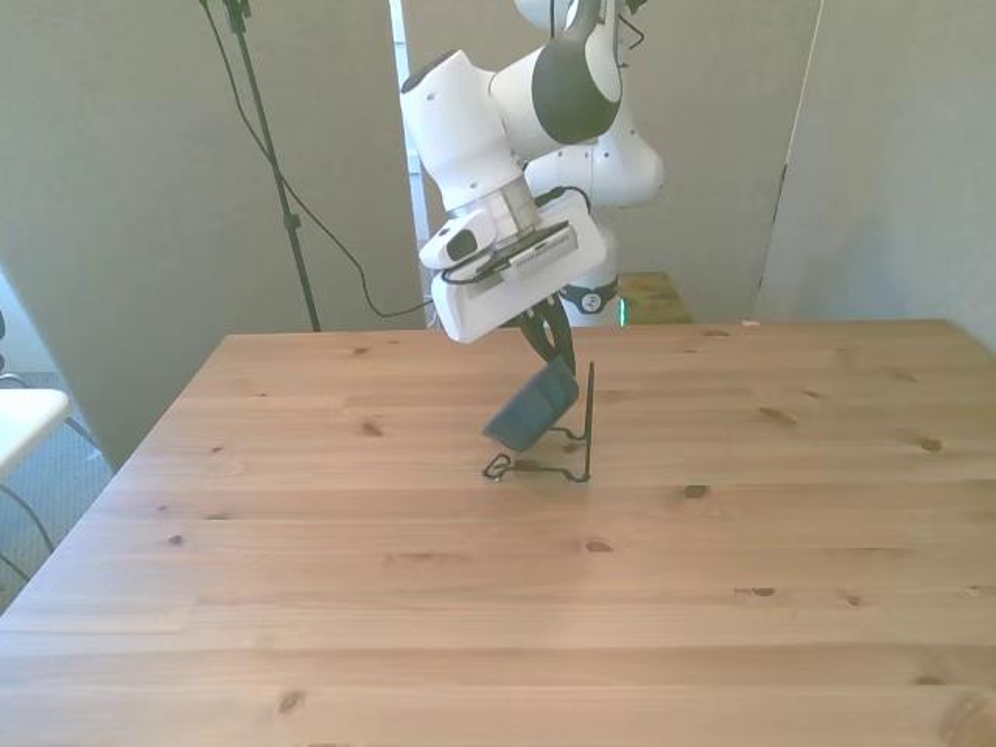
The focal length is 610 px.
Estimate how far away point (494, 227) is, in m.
0.599
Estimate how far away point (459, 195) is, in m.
0.596
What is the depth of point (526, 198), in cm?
61.2
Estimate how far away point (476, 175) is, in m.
0.586
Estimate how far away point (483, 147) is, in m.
0.578
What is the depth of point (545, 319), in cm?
67.6
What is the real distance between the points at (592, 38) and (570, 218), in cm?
17.0
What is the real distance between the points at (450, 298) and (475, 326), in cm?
4.2
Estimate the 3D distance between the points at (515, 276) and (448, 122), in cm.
16.4
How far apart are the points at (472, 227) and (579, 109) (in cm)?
14.7
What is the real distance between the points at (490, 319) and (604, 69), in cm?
26.0
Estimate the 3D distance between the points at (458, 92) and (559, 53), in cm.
9.9
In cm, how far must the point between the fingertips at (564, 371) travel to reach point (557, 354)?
2.9
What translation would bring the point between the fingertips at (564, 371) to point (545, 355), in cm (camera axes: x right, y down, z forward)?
-2.3, -1.7, -1.5
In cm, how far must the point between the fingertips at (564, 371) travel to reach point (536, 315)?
8.0
